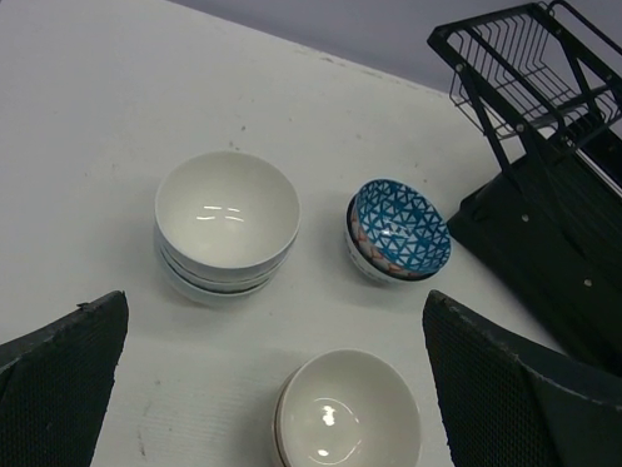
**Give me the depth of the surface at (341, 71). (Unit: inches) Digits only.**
28.8

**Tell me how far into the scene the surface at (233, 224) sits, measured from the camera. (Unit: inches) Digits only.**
16.8

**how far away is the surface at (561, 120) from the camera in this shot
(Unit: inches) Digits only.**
21.1

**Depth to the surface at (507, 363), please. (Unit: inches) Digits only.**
3.8

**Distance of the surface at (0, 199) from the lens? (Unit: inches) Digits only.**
17.5

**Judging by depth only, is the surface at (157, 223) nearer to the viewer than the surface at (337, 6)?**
yes

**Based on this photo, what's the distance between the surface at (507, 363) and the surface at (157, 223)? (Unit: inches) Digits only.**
12.3

